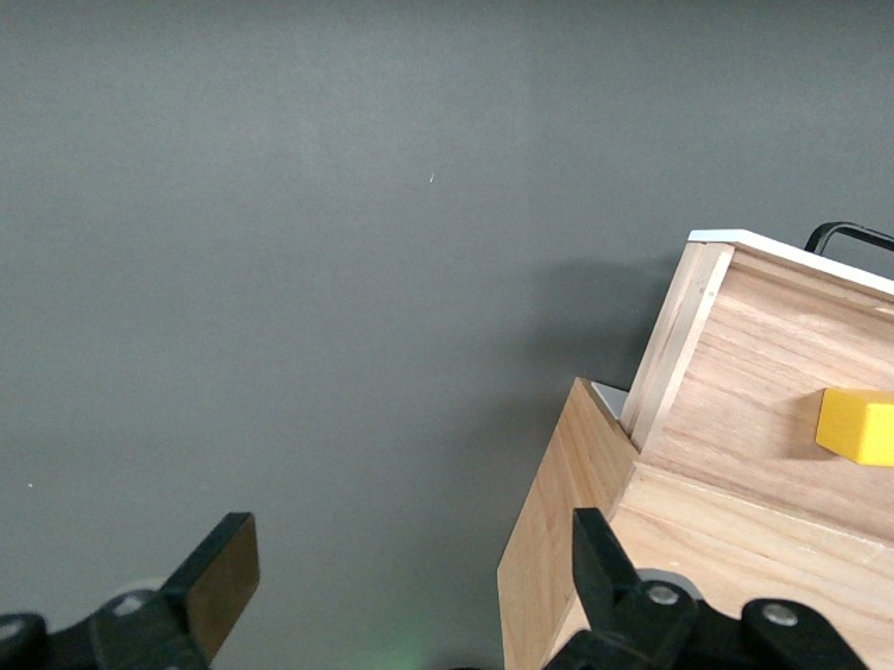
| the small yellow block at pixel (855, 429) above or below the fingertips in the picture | above |
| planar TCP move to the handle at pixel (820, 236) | right 291 millimetres; up 120 millimetres |
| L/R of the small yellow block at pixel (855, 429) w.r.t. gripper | right |
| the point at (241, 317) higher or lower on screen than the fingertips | higher |
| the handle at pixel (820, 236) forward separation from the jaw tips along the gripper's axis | 256 millimetres |
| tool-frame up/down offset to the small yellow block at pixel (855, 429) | down 30 millimetres |
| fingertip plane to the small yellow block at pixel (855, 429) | 257 millimetres |
